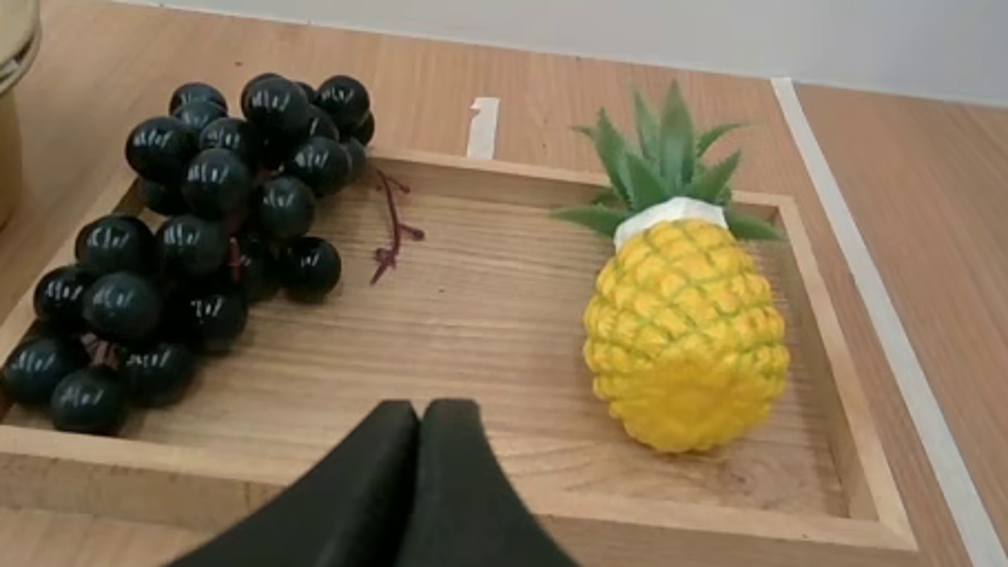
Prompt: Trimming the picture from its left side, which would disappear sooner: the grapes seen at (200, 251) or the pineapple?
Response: The grapes.

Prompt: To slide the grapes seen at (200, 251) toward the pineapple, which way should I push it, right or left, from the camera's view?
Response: Right.

